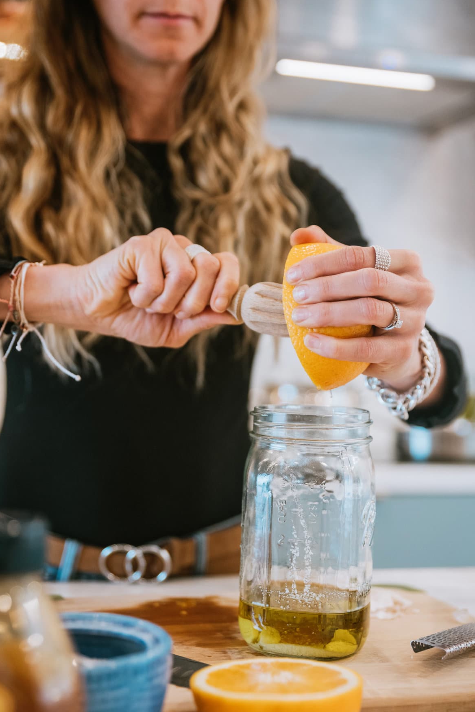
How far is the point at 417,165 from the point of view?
9.07 feet

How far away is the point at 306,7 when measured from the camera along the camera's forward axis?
1.96 metres

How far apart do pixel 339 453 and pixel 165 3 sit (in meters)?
0.72

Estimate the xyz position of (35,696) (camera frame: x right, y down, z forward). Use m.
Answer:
(-0.09, 0.16, 0.33)

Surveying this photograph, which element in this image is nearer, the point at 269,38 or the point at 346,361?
the point at 346,361

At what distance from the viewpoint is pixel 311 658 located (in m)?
0.65

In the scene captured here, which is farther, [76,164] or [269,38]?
[269,38]

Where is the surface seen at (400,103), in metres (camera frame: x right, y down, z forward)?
(0.54, -0.84, 2.42)

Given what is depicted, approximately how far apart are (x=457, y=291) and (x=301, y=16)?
129cm

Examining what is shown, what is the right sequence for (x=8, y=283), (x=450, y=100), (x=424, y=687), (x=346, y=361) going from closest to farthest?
(x=424, y=687) → (x=346, y=361) → (x=8, y=283) → (x=450, y=100)

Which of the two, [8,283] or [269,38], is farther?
[269,38]

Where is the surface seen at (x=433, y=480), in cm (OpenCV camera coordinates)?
(59, 37, 218)

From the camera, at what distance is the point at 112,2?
108 cm

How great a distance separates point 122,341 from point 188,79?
46 cm

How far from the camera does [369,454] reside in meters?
0.73

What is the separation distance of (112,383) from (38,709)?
84 centimetres

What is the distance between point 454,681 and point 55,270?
1.90 ft

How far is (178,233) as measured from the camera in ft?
3.93

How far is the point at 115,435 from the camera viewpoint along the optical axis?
1143 millimetres

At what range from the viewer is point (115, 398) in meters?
1.15

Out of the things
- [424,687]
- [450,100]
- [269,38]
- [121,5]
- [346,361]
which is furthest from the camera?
[450,100]

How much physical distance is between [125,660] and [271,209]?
93 cm

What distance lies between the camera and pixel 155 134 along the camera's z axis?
1263 millimetres
